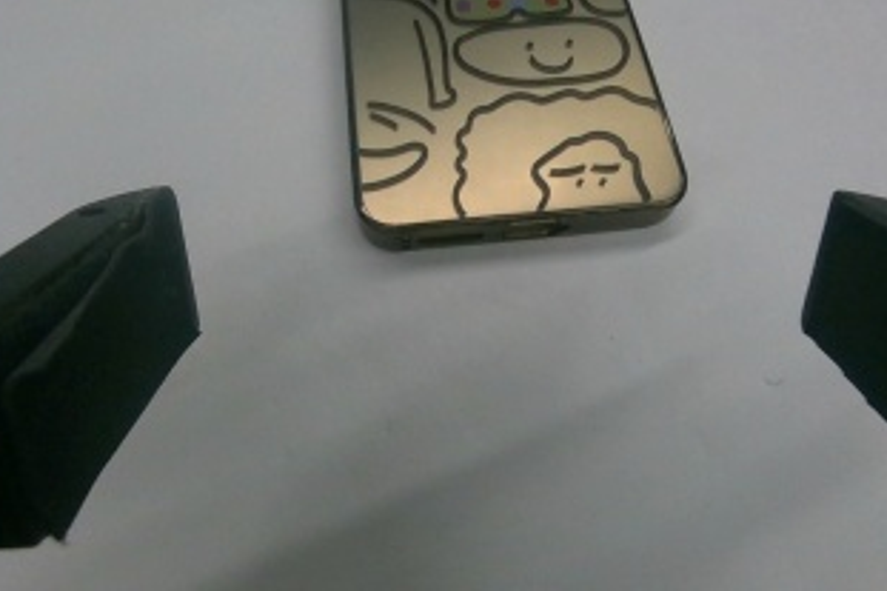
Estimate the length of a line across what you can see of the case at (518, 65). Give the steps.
Physical size ≈ 7.9 cm
Opposite edges: (345, 79), (646, 55)
Size in the image = √((646 - 345)² + (79 - 55)²) = 302 px
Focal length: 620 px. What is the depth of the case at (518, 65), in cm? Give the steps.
Depth = focal length · physical size / size in the image = 620 · 7.9 / 302 = 16.2 cm
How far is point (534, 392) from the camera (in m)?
0.13
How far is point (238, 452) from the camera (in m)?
0.12
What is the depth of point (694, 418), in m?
0.13
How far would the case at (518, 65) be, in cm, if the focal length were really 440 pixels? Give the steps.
Depth = focal length · physical size / size in the image = 440 · 7.9 / 302 = 11.5 cm
